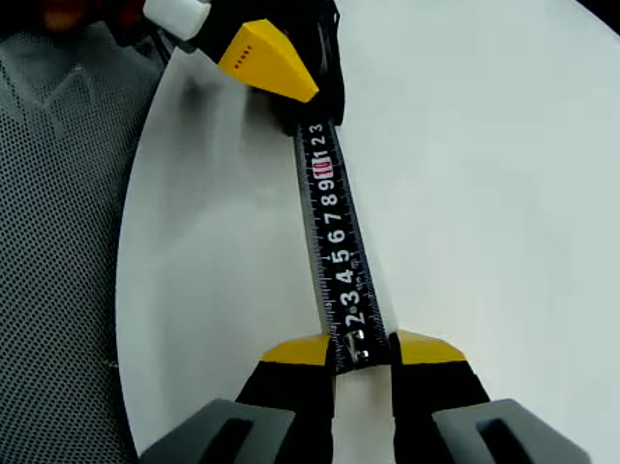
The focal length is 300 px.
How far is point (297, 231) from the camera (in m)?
0.152
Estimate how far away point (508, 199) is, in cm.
15.3
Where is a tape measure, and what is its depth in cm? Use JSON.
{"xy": [353, 323], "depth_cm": 11.3}
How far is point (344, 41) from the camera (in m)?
0.230
